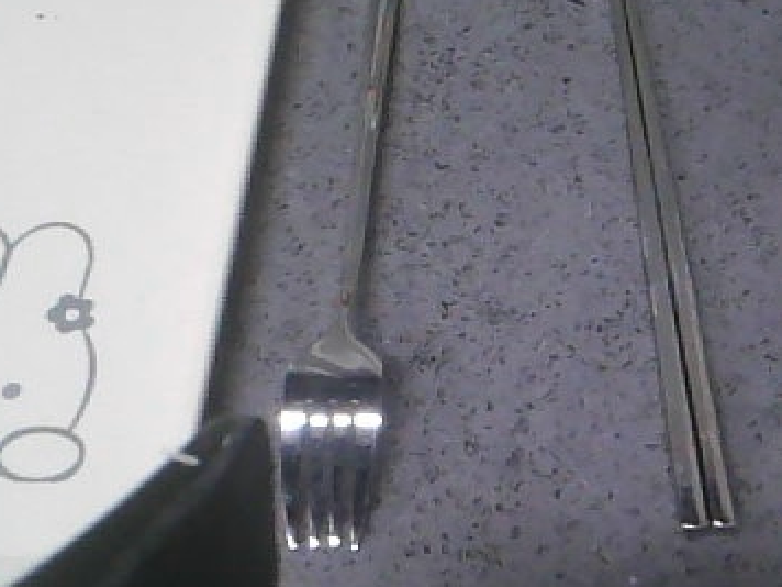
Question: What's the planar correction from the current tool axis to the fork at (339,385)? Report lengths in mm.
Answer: It's 51 mm left and 71 mm down in the gripper's frame.

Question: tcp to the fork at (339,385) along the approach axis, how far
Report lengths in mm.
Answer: Roughly 143 mm.

